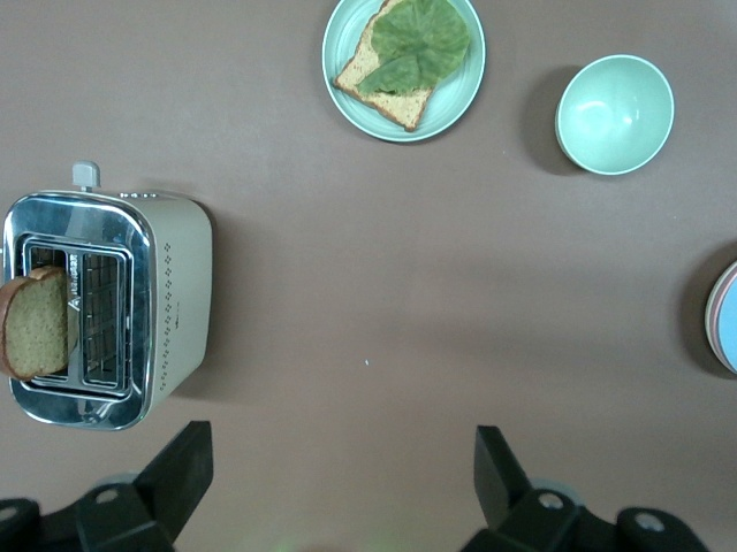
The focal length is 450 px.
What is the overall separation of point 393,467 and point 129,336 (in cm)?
41.3

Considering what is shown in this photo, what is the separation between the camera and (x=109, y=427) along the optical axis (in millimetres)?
480

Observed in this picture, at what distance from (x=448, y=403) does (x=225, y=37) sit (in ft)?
1.884

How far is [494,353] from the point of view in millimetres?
628

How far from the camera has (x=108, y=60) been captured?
56.8cm

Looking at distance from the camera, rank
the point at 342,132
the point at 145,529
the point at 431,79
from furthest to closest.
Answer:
1. the point at 342,132
2. the point at 431,79
3. the point at 145,529

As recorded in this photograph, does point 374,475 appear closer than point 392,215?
No

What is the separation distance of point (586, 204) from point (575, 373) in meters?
0.237

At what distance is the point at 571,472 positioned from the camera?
2.159 ft

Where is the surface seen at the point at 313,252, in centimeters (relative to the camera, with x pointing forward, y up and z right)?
(60.8, 3.9, -7.9)

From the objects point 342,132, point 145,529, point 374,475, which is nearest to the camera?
point 145,529

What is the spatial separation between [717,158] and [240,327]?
67.6 cm

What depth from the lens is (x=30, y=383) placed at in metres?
0.466

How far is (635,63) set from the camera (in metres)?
0.513

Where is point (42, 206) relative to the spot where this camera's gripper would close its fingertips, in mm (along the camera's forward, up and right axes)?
(269, 135, -313)

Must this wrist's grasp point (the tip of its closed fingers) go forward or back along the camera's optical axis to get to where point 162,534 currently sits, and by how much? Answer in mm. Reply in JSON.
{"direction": "back", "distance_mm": 79}

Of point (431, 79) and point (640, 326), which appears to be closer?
point (431, 79)

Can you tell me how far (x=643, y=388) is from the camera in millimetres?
632

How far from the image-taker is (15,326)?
0.412 metres

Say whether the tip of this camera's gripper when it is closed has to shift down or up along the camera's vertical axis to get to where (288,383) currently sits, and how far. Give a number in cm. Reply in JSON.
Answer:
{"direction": "down", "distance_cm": 8.6}

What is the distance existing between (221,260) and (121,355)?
190mm

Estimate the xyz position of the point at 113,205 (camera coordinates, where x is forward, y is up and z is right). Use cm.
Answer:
(43.2, 7.4, -25.2)

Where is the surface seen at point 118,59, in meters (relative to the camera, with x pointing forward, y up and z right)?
(0.568, 0.285, -0.326)

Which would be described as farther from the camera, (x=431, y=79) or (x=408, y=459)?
(x=408, y=459)

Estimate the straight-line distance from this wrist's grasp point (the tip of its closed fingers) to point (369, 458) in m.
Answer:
0.537

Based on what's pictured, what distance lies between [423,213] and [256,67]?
0.934ft

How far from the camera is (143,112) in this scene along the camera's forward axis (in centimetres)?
57.9
